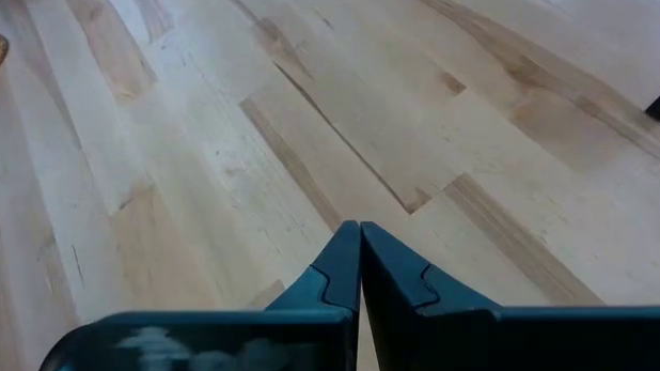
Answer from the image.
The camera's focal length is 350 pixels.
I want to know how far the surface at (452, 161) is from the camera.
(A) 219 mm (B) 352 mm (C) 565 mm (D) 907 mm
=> (A) 219 mm
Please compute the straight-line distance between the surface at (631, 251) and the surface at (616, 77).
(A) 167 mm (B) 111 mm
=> (B) 111 mm
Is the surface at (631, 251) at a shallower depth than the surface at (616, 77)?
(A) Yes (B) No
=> (A) Yes
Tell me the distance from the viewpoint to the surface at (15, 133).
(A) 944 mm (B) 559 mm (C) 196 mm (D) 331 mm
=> (D) 331 mm
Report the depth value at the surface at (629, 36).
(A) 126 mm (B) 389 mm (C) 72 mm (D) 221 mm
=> (D) 221 mm
